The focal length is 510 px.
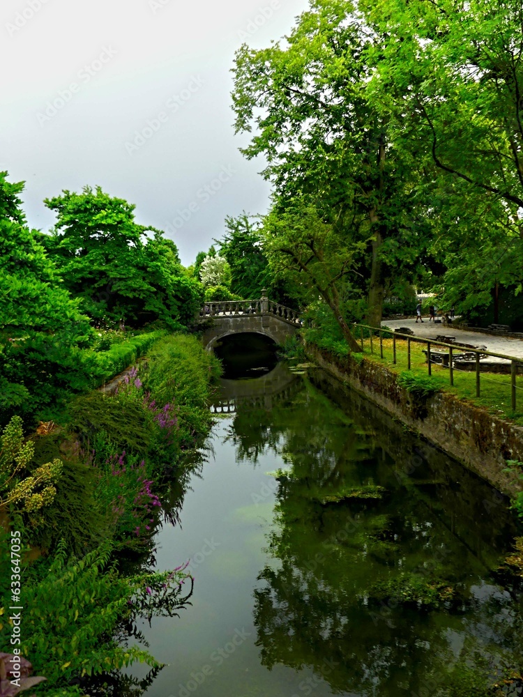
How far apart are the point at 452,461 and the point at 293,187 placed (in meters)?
15.4

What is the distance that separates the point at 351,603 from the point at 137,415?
19.3 ft

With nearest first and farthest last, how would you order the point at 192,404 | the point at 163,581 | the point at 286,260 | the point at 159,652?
the point at 159,652
the point at 163,581
the point at 192,404
the point at 286,260

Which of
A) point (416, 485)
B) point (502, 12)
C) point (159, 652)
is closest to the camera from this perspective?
point (159, 652)

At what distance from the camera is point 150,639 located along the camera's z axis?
6.38 meters

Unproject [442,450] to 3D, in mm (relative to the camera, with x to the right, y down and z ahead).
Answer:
(4592, 2592, 12883)

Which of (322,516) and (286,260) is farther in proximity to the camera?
(286,260)

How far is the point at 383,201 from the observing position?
23.0m

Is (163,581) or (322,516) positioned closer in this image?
(163,581)

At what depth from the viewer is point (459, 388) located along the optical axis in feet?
42.0

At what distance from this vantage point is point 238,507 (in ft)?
35.4

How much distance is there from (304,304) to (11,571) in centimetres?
3524

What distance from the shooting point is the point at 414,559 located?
320 inches

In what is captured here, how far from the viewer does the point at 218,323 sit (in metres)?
37.2

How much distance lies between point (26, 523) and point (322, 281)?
1749cm

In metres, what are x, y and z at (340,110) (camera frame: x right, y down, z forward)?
(3.35, -10.09, 21.50)

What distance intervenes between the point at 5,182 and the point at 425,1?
9.97m

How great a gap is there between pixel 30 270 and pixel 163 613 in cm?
513

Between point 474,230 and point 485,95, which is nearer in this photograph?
point 485,95

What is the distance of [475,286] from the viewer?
12.9 metres

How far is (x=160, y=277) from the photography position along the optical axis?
27062 millimetres

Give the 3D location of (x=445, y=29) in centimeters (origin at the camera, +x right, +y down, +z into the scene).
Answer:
(416, -723, 1150)

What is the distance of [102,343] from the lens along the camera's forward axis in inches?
704
